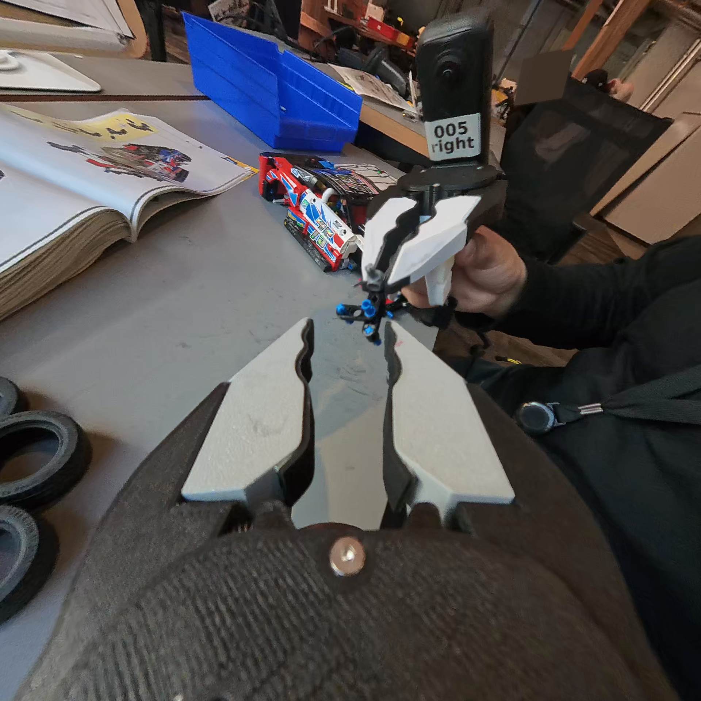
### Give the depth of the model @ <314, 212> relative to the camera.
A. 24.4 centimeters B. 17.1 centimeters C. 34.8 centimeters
C. 34.8 centimeters

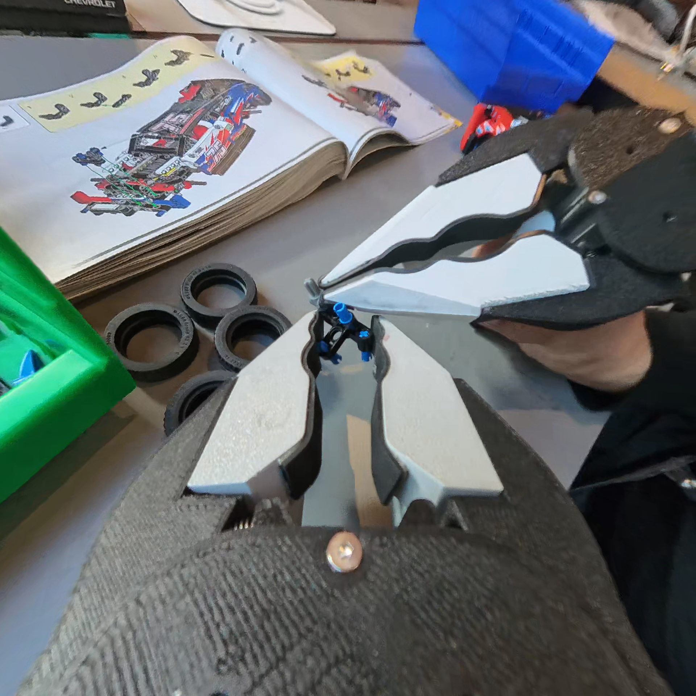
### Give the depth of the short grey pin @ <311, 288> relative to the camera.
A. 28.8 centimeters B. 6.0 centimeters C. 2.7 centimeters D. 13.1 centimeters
D. 13.1 centimeters

